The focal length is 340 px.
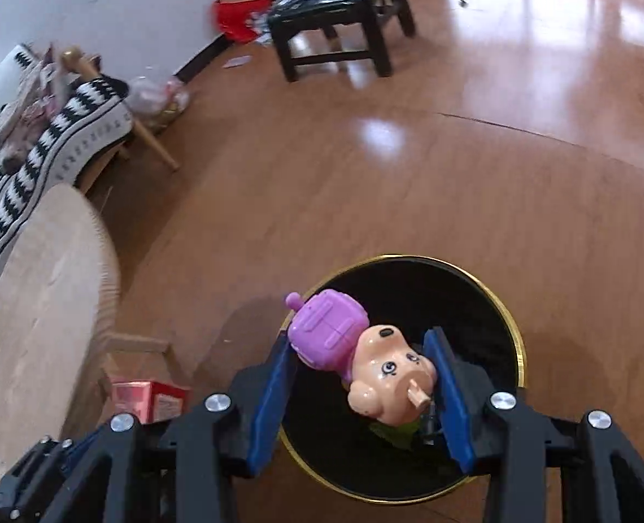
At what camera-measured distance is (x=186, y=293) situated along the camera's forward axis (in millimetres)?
804

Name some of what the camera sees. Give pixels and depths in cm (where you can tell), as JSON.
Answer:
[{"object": "striped sofa", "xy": [5, 172]}, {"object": "dark wooden chair", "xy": [338, 23], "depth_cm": 84.6}, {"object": "glossy floor", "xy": [551, 162], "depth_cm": 58.4}]

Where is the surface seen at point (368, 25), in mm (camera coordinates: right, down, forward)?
(118, -697, 805)

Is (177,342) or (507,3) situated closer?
(177,342)

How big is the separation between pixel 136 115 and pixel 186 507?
5.359 feet

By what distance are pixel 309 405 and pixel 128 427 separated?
0.34 metres

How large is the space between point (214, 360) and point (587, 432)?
0.71m

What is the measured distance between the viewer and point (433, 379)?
0.10 meters

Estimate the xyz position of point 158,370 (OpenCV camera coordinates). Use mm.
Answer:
(-407, 265, 725)

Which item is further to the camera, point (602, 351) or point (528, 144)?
point (528, 144)

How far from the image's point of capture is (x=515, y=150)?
632 millimetres

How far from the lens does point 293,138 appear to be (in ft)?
3.06

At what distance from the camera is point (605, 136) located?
550 millimetres

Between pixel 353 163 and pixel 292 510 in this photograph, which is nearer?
pixel 292 510

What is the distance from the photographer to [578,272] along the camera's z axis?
46.6 cm

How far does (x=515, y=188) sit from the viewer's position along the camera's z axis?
1.940ft

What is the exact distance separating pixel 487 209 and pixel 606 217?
0.26 meters

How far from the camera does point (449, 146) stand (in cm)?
70.7
